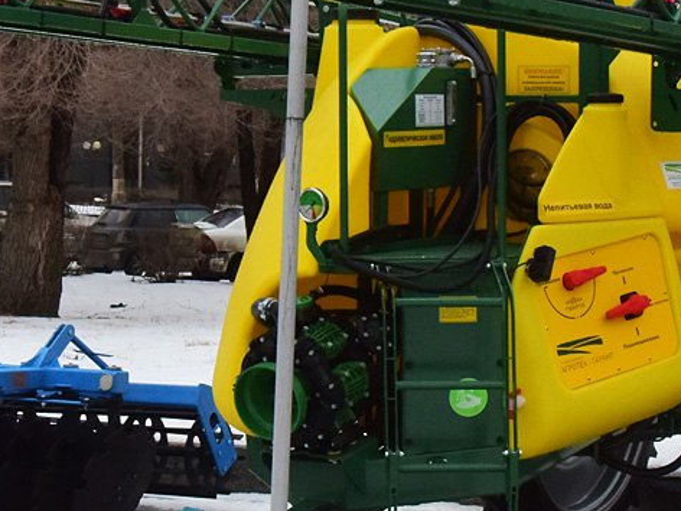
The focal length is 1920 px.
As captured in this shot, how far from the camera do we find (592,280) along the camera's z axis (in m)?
6.56

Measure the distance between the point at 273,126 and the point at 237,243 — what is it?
7.77 m

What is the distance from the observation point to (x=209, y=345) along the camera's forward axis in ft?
50.2

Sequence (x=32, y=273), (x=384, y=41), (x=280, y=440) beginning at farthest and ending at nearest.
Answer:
(x=32, y=273) > (x=384, y=41) > (x=280, y=440)

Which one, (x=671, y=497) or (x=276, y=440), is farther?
(x=671, y=497)

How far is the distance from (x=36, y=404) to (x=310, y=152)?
9.75 ft

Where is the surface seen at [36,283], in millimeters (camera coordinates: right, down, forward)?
(-3093, 285, 19711)

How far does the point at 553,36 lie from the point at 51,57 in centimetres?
1142

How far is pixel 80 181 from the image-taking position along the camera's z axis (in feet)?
234

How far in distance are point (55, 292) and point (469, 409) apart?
551 inches

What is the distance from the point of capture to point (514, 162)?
22.9ft

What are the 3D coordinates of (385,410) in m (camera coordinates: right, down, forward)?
(0.15, 0.52, 6.41)

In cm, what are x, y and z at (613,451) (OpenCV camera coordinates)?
(120, 86, 841)

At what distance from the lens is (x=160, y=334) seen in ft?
55.6

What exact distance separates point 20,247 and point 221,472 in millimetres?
10858

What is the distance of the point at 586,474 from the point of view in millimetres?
8794

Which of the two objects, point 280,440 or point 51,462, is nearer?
point 280,440

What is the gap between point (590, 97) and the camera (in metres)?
6.91

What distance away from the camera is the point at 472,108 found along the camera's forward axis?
22.8ft

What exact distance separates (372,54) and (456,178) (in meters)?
0.54

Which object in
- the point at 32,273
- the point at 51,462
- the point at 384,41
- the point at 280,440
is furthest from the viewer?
the point at 32,273

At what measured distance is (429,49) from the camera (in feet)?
22.8

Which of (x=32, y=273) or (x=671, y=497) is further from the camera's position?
(x=32, y=273)
